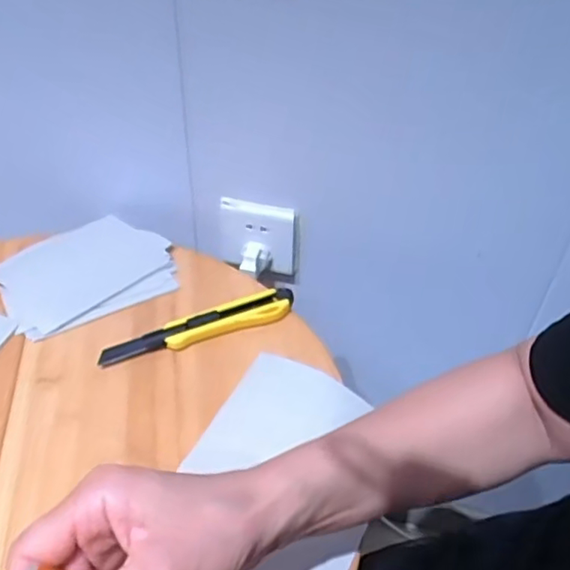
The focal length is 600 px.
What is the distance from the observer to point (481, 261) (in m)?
0.637

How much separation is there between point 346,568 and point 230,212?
38.3 centimetres

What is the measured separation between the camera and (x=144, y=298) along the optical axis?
620mm

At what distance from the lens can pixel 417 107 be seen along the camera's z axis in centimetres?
55.1

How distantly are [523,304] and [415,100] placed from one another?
26.0 cm

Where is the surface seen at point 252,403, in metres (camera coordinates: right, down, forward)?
(-0.028, 0.103, 0.520)

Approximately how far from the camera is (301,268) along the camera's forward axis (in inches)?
28.07

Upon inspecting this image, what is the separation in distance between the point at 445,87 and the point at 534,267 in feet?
0.712

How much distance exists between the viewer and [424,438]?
357 millimetres

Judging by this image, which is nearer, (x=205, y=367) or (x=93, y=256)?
(x=205, y=367)

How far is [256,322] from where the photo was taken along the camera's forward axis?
1.927ft

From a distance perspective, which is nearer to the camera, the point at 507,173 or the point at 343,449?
the point at 343,449

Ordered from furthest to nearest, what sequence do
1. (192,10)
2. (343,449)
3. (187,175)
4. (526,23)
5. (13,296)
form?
1. (187,175)
2. (13,296)
3. (192,10)
4. (526,23)
5. (343,449)

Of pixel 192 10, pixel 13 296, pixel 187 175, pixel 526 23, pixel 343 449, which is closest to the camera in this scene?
pixel 343 449

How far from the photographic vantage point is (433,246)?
2.136 ft

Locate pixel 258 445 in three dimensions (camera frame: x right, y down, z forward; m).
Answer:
(-0.022, 0.135, 0.502)

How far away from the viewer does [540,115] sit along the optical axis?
20.58 inches

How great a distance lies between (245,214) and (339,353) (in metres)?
0.227

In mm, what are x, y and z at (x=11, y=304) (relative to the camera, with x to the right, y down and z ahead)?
(-273, 19, 597)

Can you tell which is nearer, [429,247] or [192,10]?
[192,10]

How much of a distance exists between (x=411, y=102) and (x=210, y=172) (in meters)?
0.225

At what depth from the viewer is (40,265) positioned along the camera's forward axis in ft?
2.061

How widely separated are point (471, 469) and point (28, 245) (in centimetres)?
53.4
